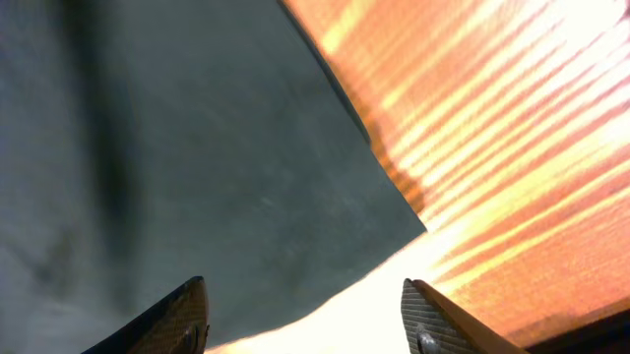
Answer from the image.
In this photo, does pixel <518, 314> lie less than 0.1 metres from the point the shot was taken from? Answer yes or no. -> No
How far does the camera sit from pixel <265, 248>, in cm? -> 18.3
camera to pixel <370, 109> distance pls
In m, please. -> 0.132
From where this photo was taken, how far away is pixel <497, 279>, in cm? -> 17.7
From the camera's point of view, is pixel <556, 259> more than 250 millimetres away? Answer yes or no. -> No
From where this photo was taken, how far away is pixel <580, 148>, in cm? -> 13.2
